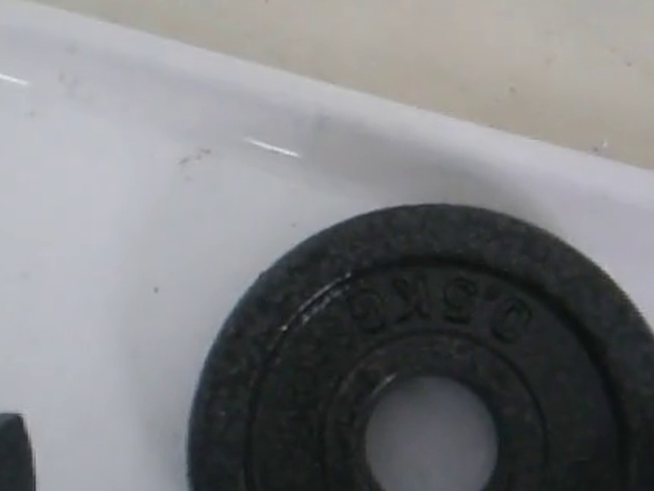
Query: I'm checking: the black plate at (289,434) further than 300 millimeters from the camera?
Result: No
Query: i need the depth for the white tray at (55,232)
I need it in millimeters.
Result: About 159 millimeters
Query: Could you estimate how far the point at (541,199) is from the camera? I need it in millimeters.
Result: About 144 millimeters
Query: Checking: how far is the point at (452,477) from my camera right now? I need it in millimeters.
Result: About 135 millimeters
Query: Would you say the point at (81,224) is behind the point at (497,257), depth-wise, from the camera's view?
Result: Yes
